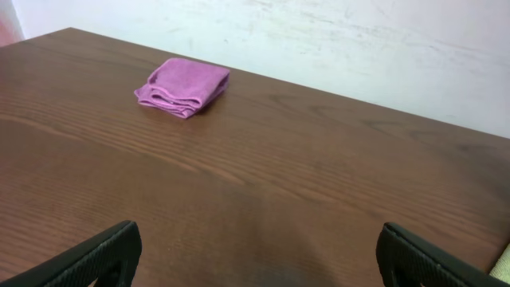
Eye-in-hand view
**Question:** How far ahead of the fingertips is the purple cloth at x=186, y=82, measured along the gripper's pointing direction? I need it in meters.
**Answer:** 0.373 m.

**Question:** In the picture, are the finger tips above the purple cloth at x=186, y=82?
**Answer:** No.

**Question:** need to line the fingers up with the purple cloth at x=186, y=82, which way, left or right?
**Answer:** Left.

